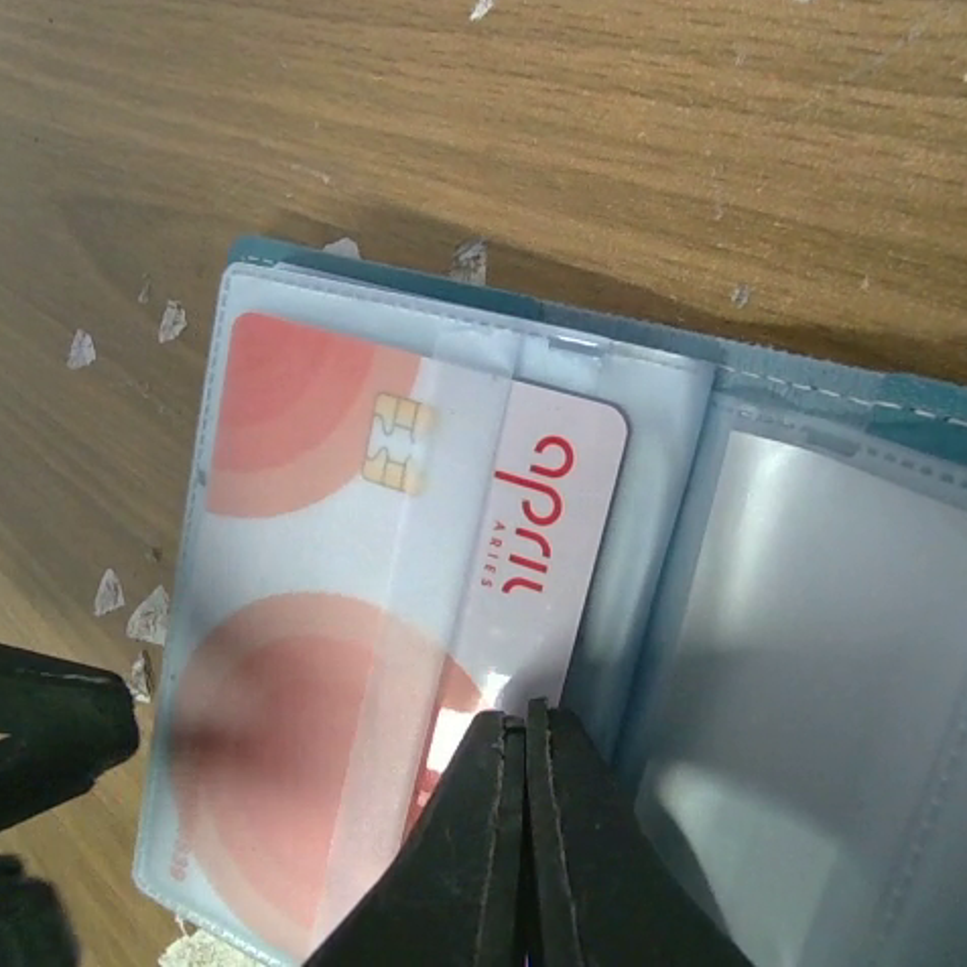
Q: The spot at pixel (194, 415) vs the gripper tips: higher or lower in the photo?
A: higher
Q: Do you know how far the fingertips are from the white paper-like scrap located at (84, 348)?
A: approx. 5.2 inches
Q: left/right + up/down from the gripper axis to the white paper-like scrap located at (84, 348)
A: left by 3.7 inches; up by 0.9 inches
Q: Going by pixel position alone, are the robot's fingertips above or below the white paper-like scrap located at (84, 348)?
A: below
